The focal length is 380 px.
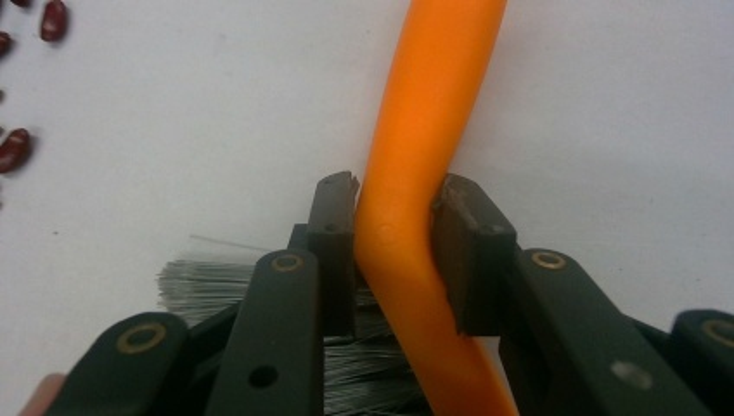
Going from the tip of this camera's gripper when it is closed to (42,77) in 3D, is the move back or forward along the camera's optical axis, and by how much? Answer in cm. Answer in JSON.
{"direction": "forward", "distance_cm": 1.9}

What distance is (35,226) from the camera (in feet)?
0.398

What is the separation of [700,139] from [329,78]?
110 mm

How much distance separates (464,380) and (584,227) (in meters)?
0.057

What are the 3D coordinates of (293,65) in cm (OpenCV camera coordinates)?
(-2.4, -4.7, 12.3)

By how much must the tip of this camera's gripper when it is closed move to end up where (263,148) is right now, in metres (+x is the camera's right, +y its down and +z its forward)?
(-0.041, -0.025, 0.006)

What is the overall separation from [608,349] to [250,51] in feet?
0.414

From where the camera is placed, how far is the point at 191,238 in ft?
0.379

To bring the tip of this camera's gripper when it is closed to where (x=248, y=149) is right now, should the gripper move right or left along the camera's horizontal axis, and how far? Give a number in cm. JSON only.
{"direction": "left", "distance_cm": 4.6}

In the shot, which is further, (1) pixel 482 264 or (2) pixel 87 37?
(2) pixel 87 37

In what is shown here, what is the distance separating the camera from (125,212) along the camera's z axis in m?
0.119

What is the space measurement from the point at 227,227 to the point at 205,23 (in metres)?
0.073

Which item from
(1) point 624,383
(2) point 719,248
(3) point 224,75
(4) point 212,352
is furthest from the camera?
(3) point 224,75

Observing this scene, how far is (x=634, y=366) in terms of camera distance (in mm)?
47

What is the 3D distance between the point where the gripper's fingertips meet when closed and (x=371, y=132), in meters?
0.031

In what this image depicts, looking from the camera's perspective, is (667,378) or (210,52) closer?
(667,378)

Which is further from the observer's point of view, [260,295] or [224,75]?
[224,75]

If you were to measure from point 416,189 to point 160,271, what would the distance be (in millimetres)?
84

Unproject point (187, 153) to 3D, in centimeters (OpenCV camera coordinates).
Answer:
(-5.8, -1.7, 12.1)

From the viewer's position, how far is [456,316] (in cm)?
7.9

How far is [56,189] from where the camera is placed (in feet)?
0.403

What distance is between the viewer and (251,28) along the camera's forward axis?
127mm

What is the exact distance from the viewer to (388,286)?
83 mm

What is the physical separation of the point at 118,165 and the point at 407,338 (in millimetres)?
108

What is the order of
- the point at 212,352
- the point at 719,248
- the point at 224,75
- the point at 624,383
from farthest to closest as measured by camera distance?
1. the point at 224,75
2. the point at 719,248
3. the point at 212,352
4. the point at 624,383

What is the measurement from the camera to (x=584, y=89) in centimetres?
11.3

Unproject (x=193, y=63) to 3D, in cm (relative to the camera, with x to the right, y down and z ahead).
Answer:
(-5.9, -4.9, 12.7)
